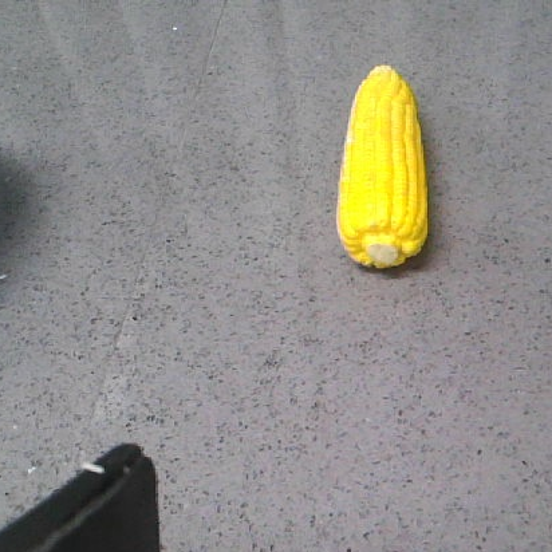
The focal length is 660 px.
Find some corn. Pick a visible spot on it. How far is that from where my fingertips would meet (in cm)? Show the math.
Where the fingertips would meet: pixel (371, 487), depth ≈ 11.7 cm
Corn: pixel (381, 186), depth ≈ 36.2 cm
Ahead = object depth - fingertip depth = 36.2 - 11.7 = 24.5 cm
Right of the fingertips ≈ 1.2 cm
Down from the fingertips ≈ -9.7 cm
Straight-line distance = √(ahead² + right² + down²) = √(24.5² + 1.2² + (-9.7)²) = 26.4 cm
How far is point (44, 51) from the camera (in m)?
0.548
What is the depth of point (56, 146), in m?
0.463
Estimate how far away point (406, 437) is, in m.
0.309
